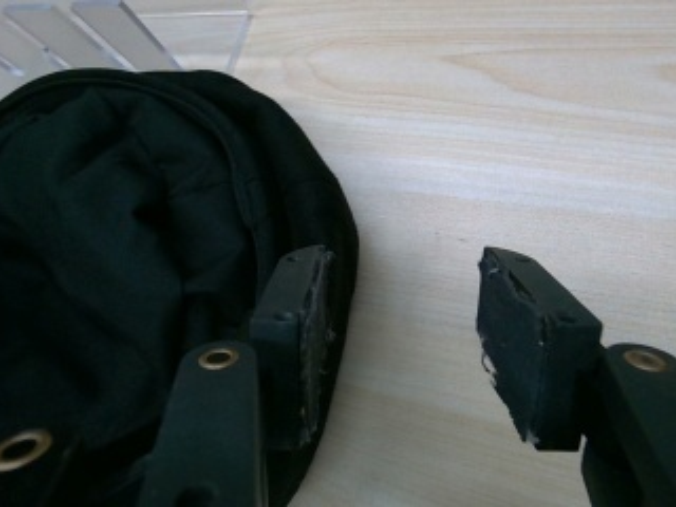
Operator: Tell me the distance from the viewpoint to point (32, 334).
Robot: Roughly 16.0 cm.
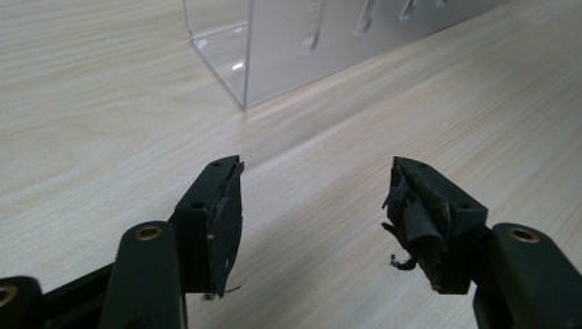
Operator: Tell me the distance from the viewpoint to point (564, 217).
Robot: Roughly 16.7 cm.
